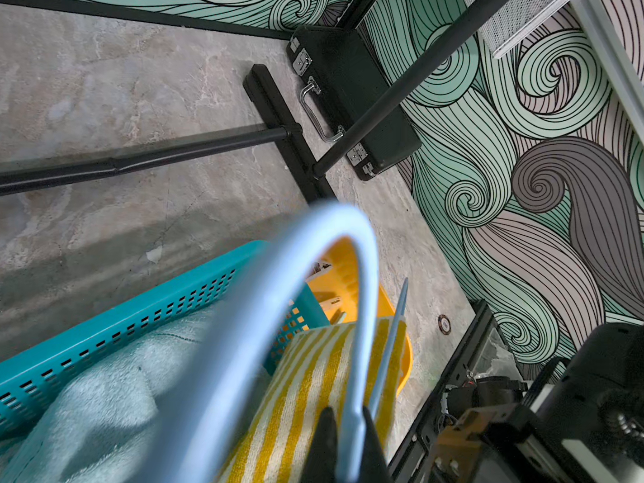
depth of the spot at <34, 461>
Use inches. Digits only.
7.6
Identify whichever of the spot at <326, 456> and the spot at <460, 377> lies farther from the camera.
spot at <460, 377>
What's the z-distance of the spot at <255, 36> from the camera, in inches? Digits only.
23.4
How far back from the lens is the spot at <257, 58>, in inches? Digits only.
22.6
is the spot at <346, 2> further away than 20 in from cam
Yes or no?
Yes
